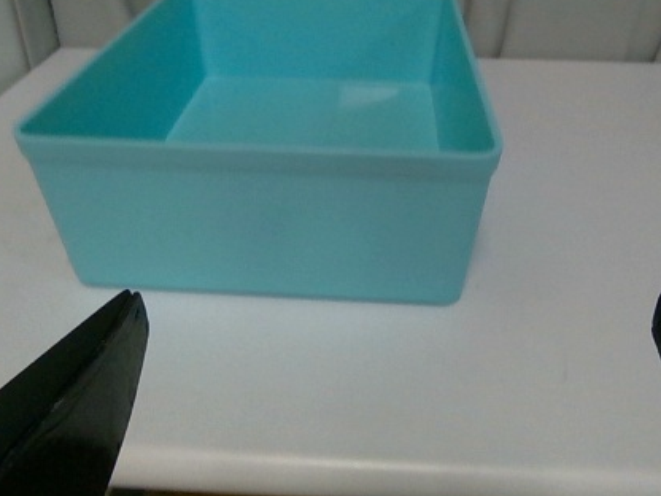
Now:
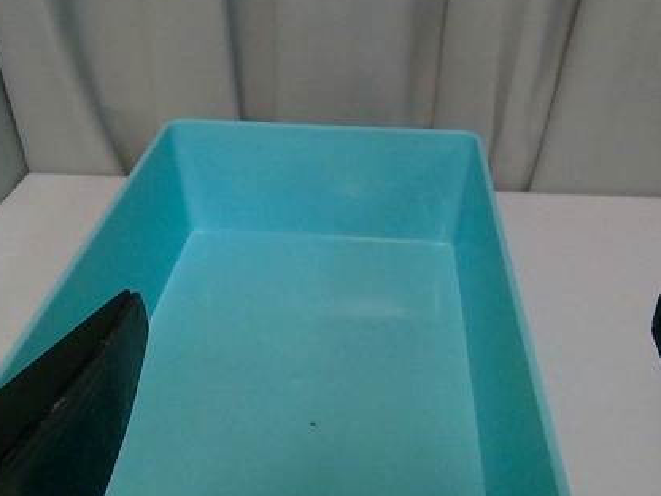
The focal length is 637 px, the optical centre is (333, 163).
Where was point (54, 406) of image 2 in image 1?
on the gripper
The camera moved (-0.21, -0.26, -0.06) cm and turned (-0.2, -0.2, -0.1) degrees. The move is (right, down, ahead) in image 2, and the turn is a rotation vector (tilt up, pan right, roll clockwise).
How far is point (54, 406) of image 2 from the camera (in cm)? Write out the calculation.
Same point in image 1: it moves with the camera, so can't triangulate
Depth ≈ 7.3 cm
